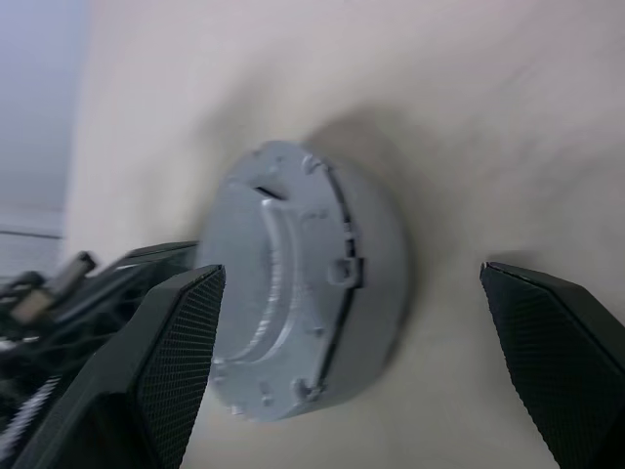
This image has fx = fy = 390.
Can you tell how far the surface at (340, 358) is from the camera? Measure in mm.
About 103 mm
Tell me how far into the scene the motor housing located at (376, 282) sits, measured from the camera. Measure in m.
About 0.105 m
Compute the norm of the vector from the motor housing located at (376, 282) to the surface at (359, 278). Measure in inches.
About 0.3 in
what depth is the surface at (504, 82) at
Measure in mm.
About 104 mm
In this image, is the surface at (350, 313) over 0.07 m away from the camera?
Yes
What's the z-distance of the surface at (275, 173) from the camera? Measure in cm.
About 11.7 cm
